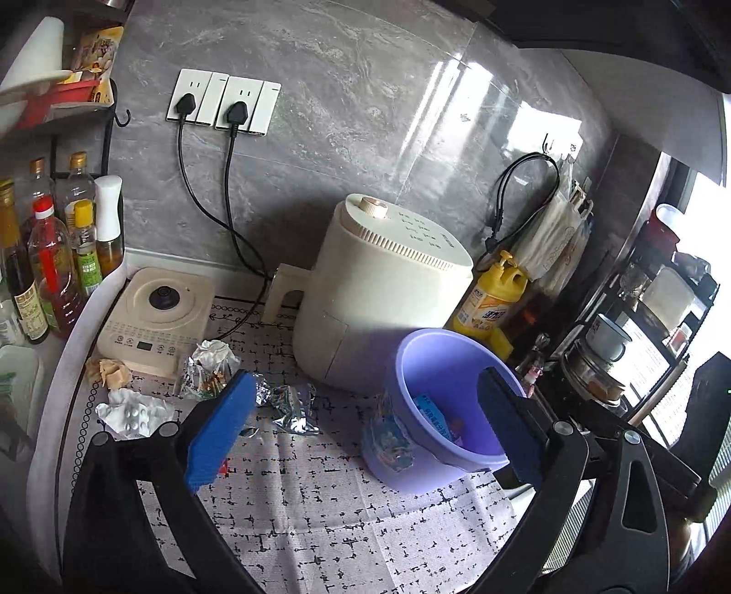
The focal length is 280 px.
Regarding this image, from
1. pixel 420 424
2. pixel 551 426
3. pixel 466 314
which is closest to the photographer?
pixel 551 426

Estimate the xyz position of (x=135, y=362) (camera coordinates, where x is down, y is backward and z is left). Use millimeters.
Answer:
(94, -276, 309)

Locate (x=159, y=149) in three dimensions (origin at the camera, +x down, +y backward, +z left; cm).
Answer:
(-23.5, -32.3, 33.6)

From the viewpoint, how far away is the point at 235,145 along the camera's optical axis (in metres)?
0.37

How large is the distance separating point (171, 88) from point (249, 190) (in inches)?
9.34

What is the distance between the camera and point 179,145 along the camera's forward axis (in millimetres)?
321

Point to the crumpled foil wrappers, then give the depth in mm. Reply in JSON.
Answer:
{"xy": [292, 406], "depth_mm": 336}

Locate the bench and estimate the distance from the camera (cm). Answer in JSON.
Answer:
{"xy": [320, 502], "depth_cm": 26.6}

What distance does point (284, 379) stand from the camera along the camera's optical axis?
402 mm

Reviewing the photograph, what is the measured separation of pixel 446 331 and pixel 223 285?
405mm

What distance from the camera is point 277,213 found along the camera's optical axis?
1.512 feet

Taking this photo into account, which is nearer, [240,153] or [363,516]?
[363,516]

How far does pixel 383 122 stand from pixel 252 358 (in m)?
0.44

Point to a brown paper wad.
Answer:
(109,370)

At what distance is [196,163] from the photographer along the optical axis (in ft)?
1.19

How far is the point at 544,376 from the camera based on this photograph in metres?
0.64

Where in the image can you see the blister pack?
(132,413)

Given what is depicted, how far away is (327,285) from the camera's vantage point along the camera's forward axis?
34.7cm

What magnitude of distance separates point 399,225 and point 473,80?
34.0 cm

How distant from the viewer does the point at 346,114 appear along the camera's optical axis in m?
0.39

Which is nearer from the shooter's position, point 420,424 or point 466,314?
point 420,424
